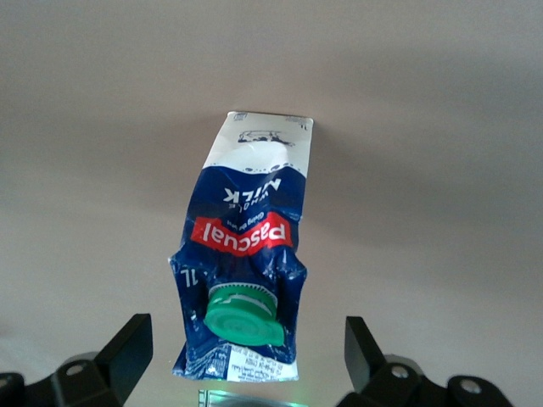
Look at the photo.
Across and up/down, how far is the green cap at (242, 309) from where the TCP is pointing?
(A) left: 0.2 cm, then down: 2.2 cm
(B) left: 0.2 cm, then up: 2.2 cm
B

